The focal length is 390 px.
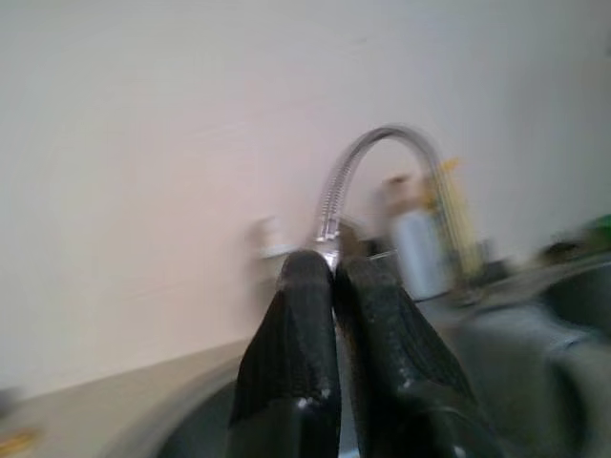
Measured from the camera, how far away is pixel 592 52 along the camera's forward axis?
79.6 cm

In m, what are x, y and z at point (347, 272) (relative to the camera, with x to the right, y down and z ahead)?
(0.009, 0.009, 0.084)

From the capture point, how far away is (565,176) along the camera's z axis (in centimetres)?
73.4

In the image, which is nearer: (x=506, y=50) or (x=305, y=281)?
(x=305, y=281)

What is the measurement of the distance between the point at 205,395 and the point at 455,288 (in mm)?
352

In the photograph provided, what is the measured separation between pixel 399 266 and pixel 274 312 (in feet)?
1.771

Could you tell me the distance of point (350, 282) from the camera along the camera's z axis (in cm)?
7.9

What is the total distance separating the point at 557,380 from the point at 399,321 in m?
0.347

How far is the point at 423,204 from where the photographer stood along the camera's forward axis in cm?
59.5

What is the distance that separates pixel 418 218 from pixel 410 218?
11 millimetres

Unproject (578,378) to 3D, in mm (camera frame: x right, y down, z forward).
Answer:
(212, 116, 306)

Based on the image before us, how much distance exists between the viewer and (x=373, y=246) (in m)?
0.598

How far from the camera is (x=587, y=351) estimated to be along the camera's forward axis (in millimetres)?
328

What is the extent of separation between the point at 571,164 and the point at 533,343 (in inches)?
20.59

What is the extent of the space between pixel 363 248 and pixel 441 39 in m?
0.472

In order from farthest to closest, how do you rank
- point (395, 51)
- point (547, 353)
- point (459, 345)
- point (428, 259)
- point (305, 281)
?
point (395, 51) → point (428, 259) → point (459, 345) → point (547, 353) → point (305, 281)

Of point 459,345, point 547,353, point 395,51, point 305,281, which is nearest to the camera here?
point 305,281

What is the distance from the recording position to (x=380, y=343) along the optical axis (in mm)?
62

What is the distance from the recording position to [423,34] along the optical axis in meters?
0.748

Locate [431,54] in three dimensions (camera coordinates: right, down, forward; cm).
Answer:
(23.8, -33.1, 74.1)

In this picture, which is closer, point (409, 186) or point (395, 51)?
point (409, 186)

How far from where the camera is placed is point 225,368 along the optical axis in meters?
0.515
